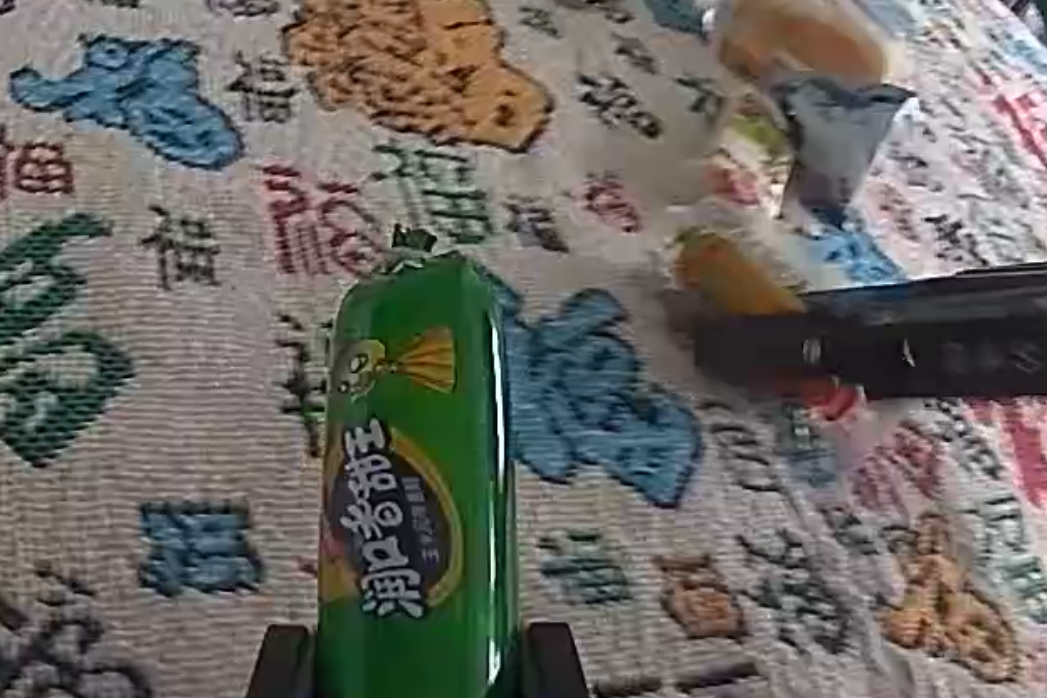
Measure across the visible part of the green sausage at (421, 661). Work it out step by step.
Actual size: about 2.2 cm
Endpoints: (313, 660), (514, 663)
Size in the image = sqrt((514 - 313)^2 + (663 - 660)^2) = 201 px
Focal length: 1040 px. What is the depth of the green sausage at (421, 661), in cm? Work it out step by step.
Depth = focal length * actual size / size in the image = 1040 * 2.2 / 201 = 11.4 cm
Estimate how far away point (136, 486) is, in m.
0.19
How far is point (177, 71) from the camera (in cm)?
27.4
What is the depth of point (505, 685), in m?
0.11
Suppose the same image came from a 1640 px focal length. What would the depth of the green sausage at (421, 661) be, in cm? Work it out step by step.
Depth = focal length * actual size / size in the image = 1640 * 2.2 / 201 = 18.0 cm
